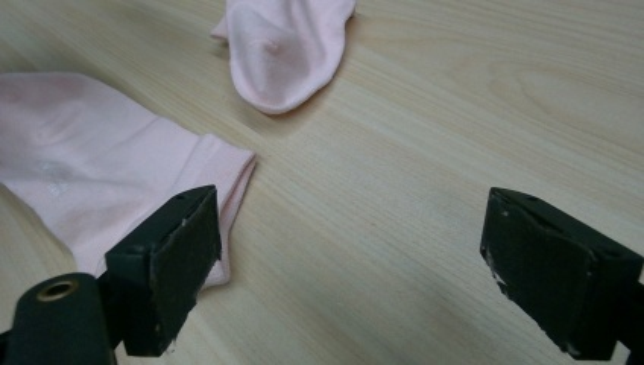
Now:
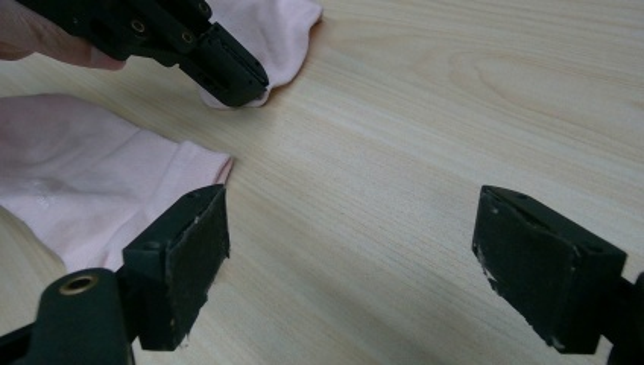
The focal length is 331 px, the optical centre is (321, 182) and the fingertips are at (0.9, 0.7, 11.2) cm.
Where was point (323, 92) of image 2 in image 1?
[355, 92]
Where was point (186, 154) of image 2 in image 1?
[207, 148]
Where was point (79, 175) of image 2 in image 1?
[92, 162]
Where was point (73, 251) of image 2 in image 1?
[83, 243]
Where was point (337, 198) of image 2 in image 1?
[368, 207]
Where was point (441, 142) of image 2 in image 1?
[479, 155]
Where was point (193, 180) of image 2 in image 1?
[214, 176]
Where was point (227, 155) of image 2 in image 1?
[251, 153]
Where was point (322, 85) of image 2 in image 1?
[354, 85]
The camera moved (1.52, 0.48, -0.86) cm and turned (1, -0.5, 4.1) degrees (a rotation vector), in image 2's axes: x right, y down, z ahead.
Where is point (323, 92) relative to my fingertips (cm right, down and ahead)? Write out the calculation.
Match in image 1: (355, 92)
Lens distortion: small
Without the rotation = (355, 92) rotated by (-1, 0.5, -4.1) degrees = (351, 96)
Shift in x = 351 - 323 = 28 px
Pixels from centre = 351 - 321 = 30 px
Depth = (focal length * move right - pixels from centre * move ahead) / shift = (331 * 1.52 - 30 * (-0.86)) / 28 = (503.12 - (-25.8)) / 28 = 528.92 / 28 = 18.9 cm
Right of the camera = (x - centre x) * depth / focal length = (323 - 321) * 18.9 / 331 = 0.1 cm
Down from the camera = (y - centre y) * depth / focal length = (92 - 182) * 18.9 / 331 = -5.1 cm
From the fingertips = (right, down, depth) - fingertips = (0.1, -5.1, 18.9) - (0.9, 0.7, 11.2) = (-0.8, -5.8, 7.7) cm
Is that point where the fingertips would close? no
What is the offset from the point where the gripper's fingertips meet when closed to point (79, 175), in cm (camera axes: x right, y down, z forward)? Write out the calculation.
Match in image 1: (92, 162)
Lens distortion: small
Without the rotation = (92, 162) rotated by (-1, 0.5, -4.1) degrees = (96, 184)
Shift in x = 96 - 79 = 17 px
Pixels from centre = 96 - 321 = -225 px
Depth = (focal length * move right - pixels from centre * move ahead) / shift = (331 * 1.52 - (-225) * (-0.86)) / 17 = (503.12 - 193.5) / 17 = 309.62 / 17 = 18.2 cm
Right of the camera = (x - centre x) * depth / focal length = (79 - 321) * 18.2 / 331 = -13.3 cm
Down from the camera = (y - centre y) * depth / focal length = (175 - 182) * 18.2 / 331 = -0.4 cm
From the fingertips = (right, down, depth) - fingertips = (-13.3, -0.4, 18.2) - (0.9, 0.7, 11.2) = (-14.2, -1.1, 7.0) cm
Is that point where the fingertips would close? no
